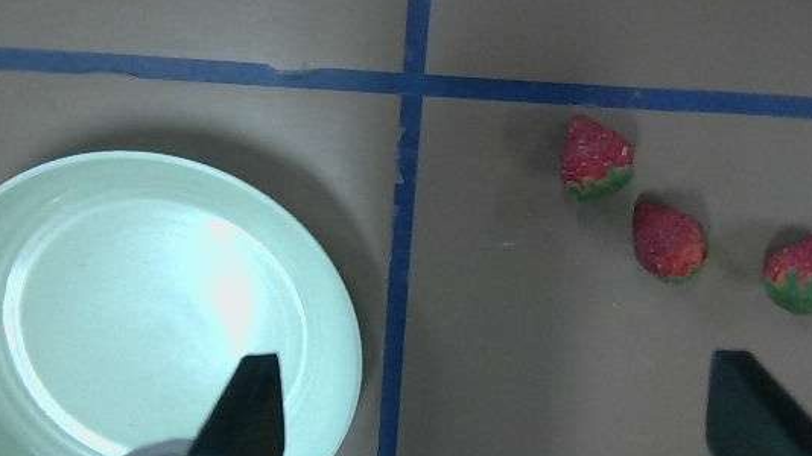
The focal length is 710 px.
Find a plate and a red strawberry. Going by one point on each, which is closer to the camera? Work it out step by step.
Plate: pixel (114, 278), depth ≈ 33.2 cm
Red strawberry: pixel (598, 157), depth ≈ 29.8 cm
Compare the depths: 29.8 < 33.2
Answer: red strawberry
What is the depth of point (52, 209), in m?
0.314
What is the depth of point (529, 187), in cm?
33.0
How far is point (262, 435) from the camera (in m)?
0.130
